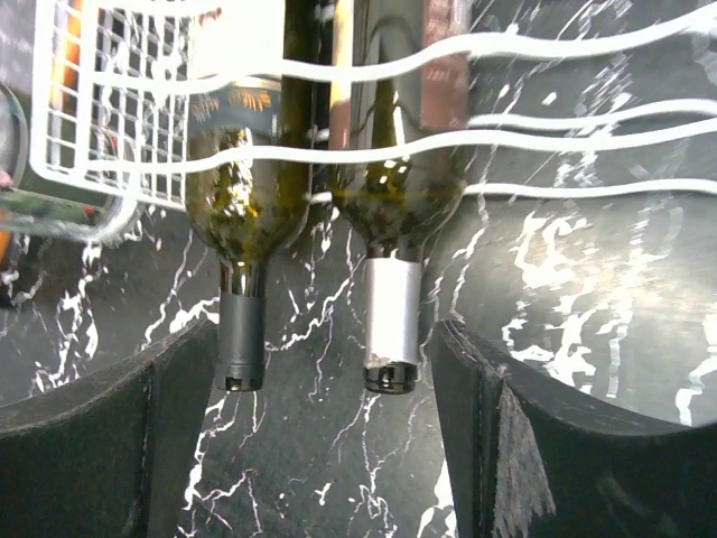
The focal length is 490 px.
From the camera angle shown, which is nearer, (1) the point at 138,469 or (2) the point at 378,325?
(1) the point at 138,469

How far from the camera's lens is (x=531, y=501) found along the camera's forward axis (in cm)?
7.3

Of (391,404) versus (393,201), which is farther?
(391,404)

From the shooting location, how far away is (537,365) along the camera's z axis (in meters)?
0.28

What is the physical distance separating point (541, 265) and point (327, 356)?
145mm

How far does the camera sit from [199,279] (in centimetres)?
35.7

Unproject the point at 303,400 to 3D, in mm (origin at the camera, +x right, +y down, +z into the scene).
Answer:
(-37, 88, 325)

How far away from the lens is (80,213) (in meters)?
0.33

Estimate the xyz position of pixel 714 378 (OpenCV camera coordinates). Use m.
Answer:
(0.183, 0.056, 0.250)

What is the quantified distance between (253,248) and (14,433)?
0.21 m

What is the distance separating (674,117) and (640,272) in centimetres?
8.6

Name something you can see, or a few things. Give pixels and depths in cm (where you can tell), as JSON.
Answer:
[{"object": "white wire wine rack", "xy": [592, 112]}, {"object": "silver capsule", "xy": [392, 319], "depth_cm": 25.1}]

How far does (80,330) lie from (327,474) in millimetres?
239

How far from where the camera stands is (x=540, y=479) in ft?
0.23

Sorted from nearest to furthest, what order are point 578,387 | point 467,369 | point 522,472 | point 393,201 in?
point 522,472
point 467,369
point 393,201
point 578,387

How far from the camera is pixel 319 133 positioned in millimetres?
311

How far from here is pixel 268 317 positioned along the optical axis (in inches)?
13.27

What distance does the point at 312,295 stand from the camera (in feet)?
1.07
